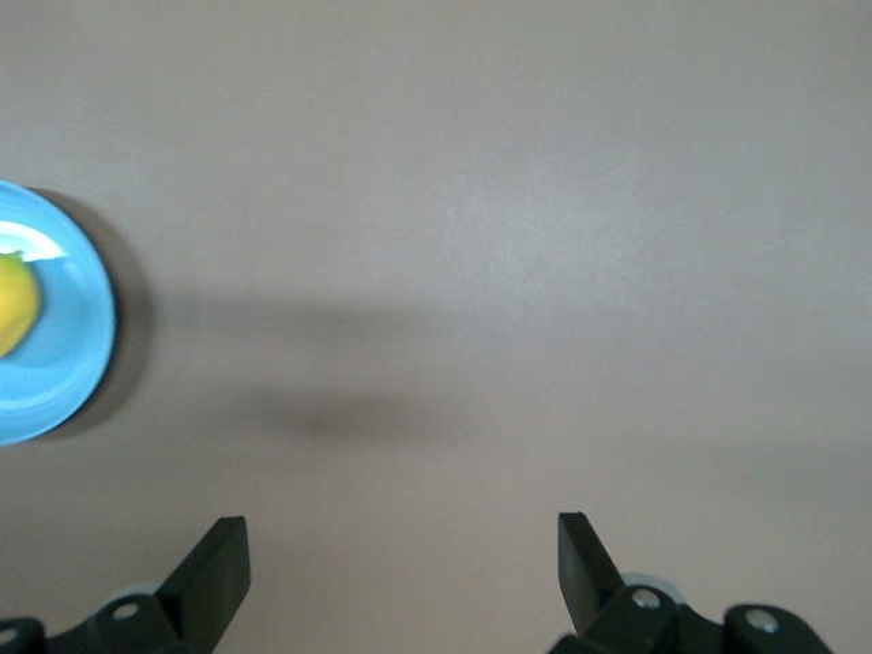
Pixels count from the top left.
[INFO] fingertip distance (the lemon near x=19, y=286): 37.9 centimetres
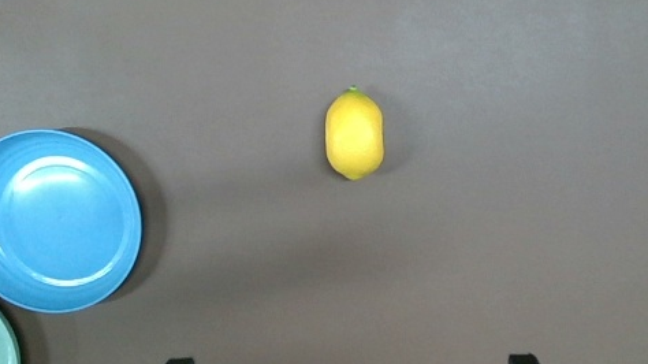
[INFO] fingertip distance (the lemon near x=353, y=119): 36.5 centimetres
